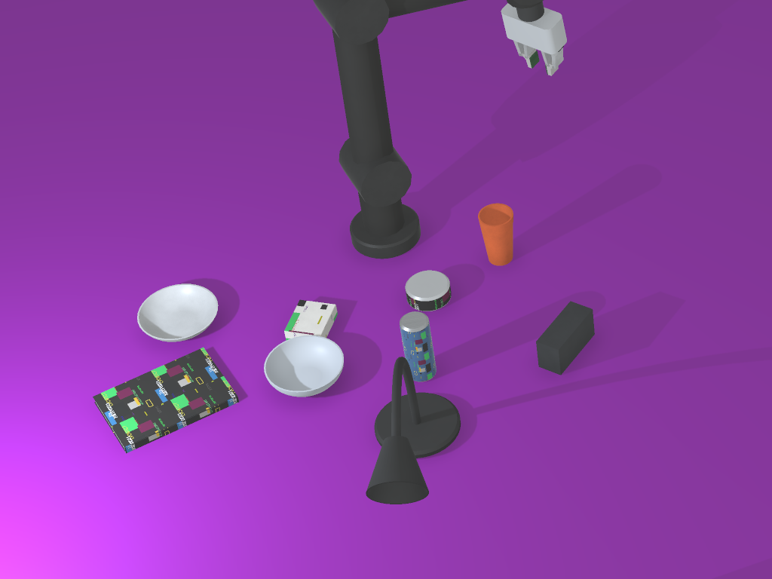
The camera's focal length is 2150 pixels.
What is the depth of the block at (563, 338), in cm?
390.9
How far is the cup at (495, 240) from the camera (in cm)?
415.9
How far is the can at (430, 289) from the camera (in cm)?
410.5
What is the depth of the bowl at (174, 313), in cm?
406.1
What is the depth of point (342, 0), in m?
3.791
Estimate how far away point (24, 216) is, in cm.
441.6
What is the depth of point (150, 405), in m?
3.937
